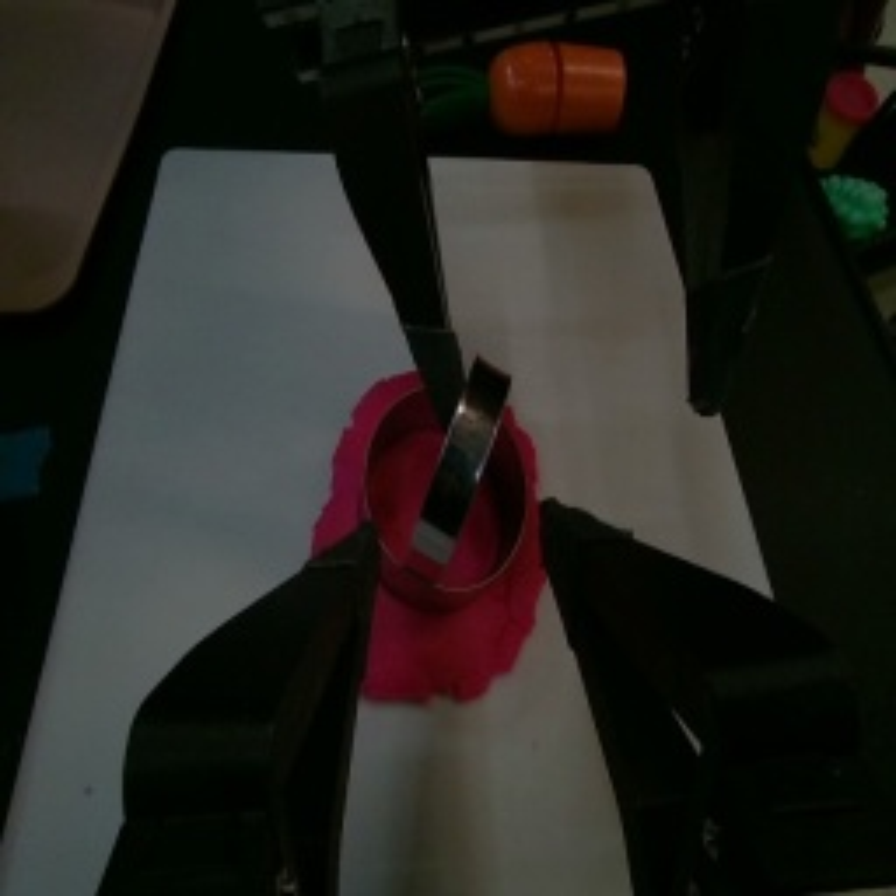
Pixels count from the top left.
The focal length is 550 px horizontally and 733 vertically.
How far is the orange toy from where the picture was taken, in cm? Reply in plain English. By my estimate, the orange toy is 29.3 centimetres from the camera.
